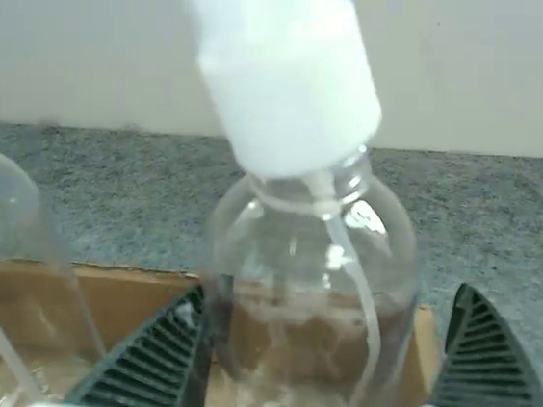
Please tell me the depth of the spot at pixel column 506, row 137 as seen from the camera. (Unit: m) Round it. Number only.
0.26
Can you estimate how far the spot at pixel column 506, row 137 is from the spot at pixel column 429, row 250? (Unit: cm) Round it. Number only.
11
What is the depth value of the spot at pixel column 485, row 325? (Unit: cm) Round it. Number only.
10
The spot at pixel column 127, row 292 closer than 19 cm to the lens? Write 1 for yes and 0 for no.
1
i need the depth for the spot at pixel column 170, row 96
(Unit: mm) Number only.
295
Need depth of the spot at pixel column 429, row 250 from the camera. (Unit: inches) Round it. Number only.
8
